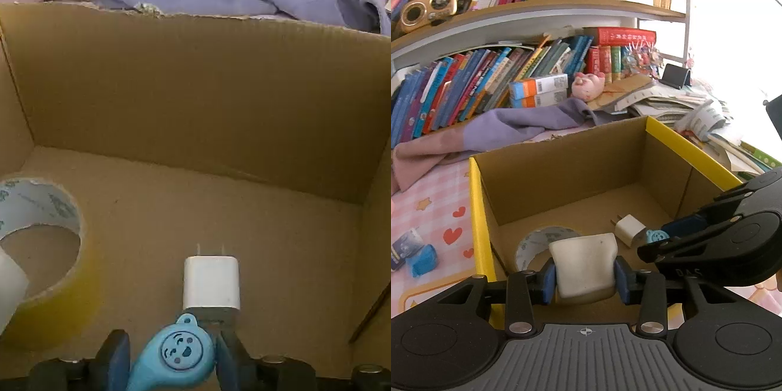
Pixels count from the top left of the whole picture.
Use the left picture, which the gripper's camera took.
the white charger plug at (211, 284) width estimate (cm) = 2.6
camera-to-tape roll at (32, 222) distance (cm) = 25.5
the little blue whistle at (176, 357) depth (cm) = 13.1
